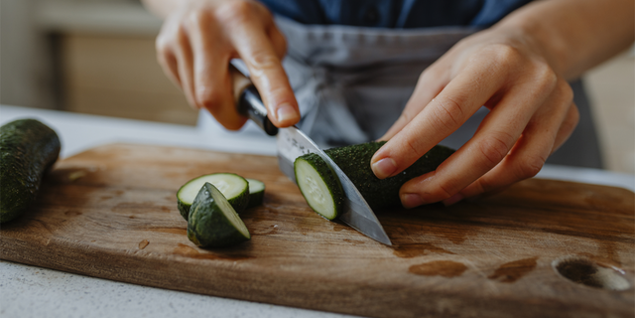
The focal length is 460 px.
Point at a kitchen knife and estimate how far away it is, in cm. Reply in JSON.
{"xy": [300, 147], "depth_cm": 28.1}
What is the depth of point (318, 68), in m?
0.397
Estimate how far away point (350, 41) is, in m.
0.371
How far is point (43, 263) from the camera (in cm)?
22.9
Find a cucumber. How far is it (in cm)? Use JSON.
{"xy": [362, 175], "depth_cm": 24.6}
